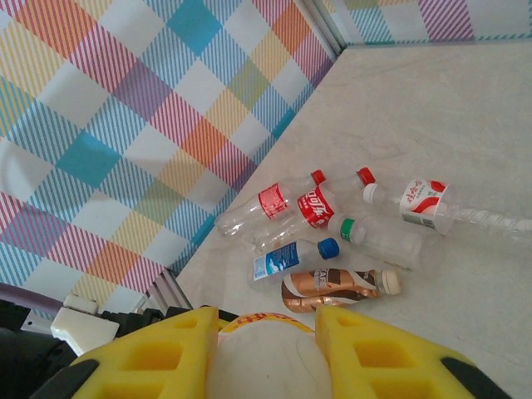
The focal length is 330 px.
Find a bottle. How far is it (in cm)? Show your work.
Location: (305, 291)
Endpoints: (282, 295), (398, 278)
Size in pixels = sqrt((398 - 282)^2 + (295 - 278)^2) = 117 px
Actual size ≈ 16.2 cm
Depth = focal length * actual size / size in pixels = 330 * 16.2 / 117 = 45.7 cm
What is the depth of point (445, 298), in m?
0.401
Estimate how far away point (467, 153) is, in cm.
47.7
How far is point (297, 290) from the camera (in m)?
0.470
